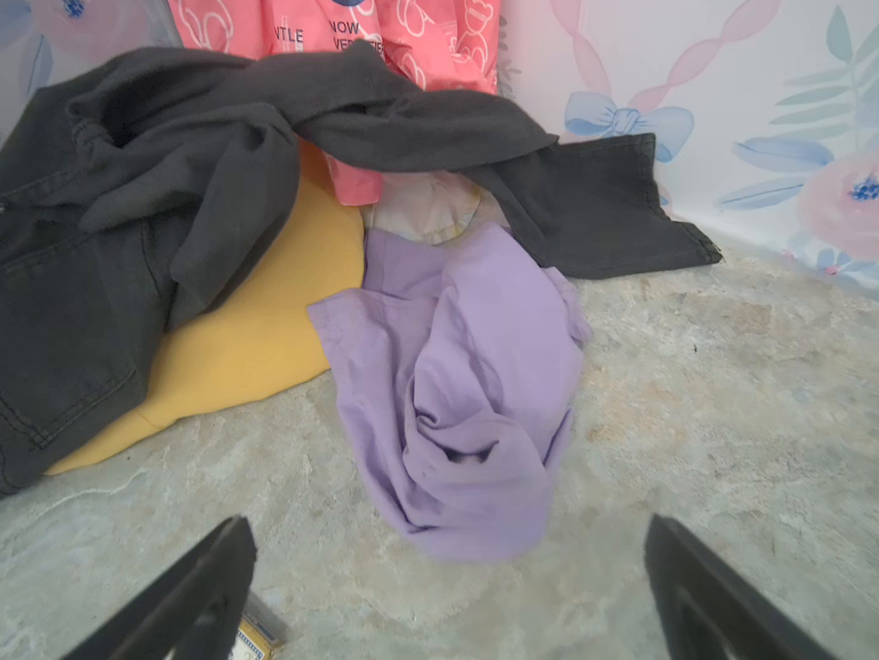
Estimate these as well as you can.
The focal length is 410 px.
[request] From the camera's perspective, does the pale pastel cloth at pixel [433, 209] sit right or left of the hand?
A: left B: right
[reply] A
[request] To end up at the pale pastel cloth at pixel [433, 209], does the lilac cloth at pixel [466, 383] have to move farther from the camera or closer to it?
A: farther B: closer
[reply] A
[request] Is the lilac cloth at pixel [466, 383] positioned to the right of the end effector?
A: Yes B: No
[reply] A
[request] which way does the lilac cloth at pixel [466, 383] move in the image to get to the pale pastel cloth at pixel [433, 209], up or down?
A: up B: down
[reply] A
